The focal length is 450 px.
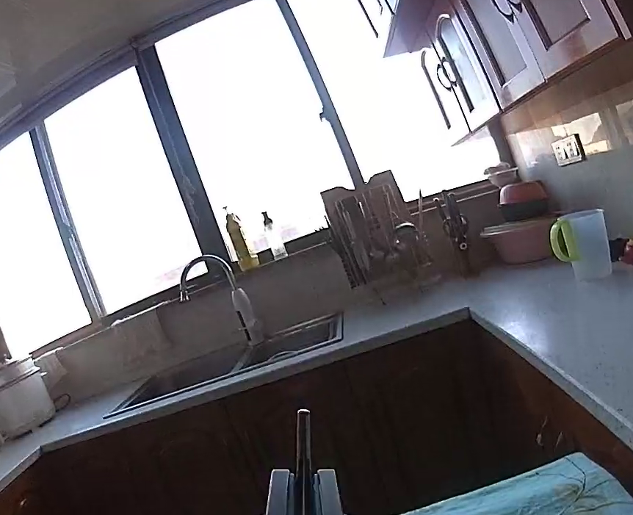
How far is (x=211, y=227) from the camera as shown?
187.6 cm

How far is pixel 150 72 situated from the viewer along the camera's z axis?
6.128 feet

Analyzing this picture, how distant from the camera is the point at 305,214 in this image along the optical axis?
185.1 cm

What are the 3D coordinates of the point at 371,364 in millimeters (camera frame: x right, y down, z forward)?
(142, 273, 1136)

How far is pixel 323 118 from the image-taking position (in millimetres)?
1847

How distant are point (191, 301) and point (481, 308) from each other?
3.609 feet

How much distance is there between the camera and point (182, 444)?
1.178m

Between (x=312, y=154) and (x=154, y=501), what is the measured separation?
4.695 feet

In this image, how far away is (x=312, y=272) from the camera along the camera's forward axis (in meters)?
1.674

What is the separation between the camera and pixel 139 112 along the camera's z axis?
1895 mm

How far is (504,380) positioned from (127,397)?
1231 millimetres

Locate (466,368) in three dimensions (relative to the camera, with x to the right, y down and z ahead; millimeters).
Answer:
(396, 276, 1115)

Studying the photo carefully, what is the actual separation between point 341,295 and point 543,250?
737 millimetres

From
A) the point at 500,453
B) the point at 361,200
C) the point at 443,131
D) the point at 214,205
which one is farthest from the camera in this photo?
the point at 214,205

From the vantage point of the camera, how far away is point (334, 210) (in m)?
1.540

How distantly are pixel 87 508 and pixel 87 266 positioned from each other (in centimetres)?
112.7

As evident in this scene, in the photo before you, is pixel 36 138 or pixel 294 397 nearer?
pixel 294 397

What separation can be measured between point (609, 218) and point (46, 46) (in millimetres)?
2180

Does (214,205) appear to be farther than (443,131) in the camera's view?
Yes

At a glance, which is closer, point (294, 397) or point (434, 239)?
point (294, 397)

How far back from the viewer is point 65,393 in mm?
1730

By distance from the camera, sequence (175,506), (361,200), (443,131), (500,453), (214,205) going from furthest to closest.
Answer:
(214,205)
(443,131)
(361,200)
(175,506)
(500,453)

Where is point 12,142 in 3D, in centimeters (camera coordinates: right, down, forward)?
(-152.5, -69.5, 190.9)
